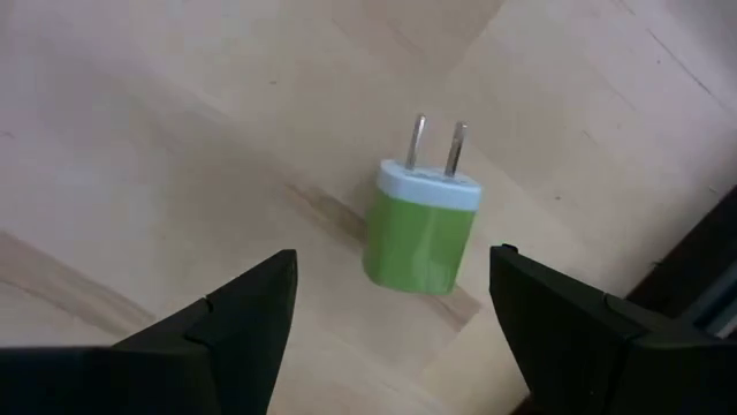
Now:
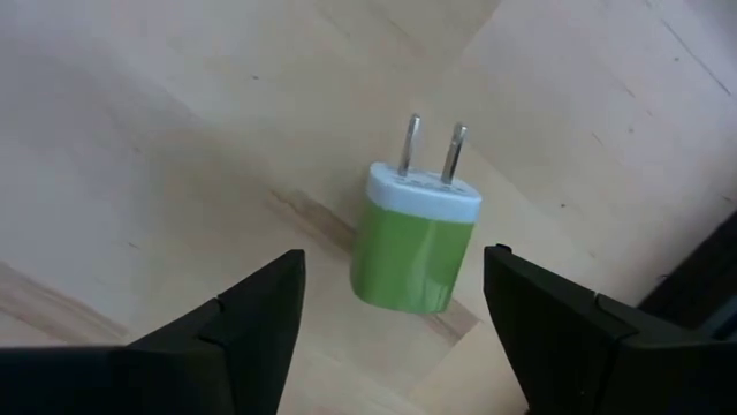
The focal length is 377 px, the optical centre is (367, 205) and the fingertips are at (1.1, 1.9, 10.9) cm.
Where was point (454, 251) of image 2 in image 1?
[457, 237]
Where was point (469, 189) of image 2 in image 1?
[470, 181]
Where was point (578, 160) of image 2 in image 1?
[570, 155]
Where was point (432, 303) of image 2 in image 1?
[437, 286]
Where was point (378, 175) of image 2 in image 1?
[387, 169]
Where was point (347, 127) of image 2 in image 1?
[357, 126]
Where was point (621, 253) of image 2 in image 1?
[613, 241]
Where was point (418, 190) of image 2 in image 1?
[424, 181]
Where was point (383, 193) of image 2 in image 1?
[392, 185]
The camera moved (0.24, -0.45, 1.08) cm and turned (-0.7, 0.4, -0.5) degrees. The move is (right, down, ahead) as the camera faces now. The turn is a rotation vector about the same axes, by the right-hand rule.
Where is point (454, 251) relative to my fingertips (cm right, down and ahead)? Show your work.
Match in image 1: (457, 237)
Lens distortion: small
With the camera's turn undone = (457, 237) rotated by (0.7, -0.4, 0.5) degrees = (454, 233)
Shift in y = 233 - 251 = -18 px
Pixels from centre = 233 - 205 = 28 px
Depth = (focal length · move down - pixels from centre · move ahead) / shift = (377 · (-0.45) - 28 · 1.08) / (-18) = (-169.65 - 30.24) / (-18) = -199.89 / (-18) = 11.1 cm
Right of the camera = (x - centre x) · depth / focal length = (454 - 367) · 11.1 / 377 = 2.6 cm
Down from the camera = (y - centre y) · depth / focal length = (251 - 205) · 11.1 / 377 = 1.4 cm
Offset = (right, down, depth) - fingertips = (2.6, 1.4, 11.1) - (1.1, 1.9, 10.9) = (1.5, -0.5, 0.2) cm
Between the fingers? yes
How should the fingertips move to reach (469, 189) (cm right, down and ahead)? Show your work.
Match in image 1: (470, 181)
Lens distortion: small
With the camera's turn undone = (470, 181) rotated by (0.7, -0.4, 0.5) degrees = (467, 177)
Shift in y = 177 - 189 = -12 px
Pixels from centre = 177 - 205 = -28 px
Depth = (focal length · move down - pixels from centre · move ahead) / shift = (377 · (-0.45) - (-28) · 1.08) / (-12) = (-169.65 - (-30.24)) / (-12) = -139.41 / (-12) = 11.6 cm
Right of the camera = (x - centre x) · depth / focal length = (469 - 367) · 11.6 / 377 = 3.1 cm
Down from the camera = (y - centre y) · depth / focal length = (189 - 205) · 11.6 / 377 = -0.5 cm
Offset = (right, down, depth) - fingertips = (3.1, -0.5, 11.6) - (1.1, 1.9, 10.9) = (2.0, -2.4, 0.7) cm
Between the fingers? no
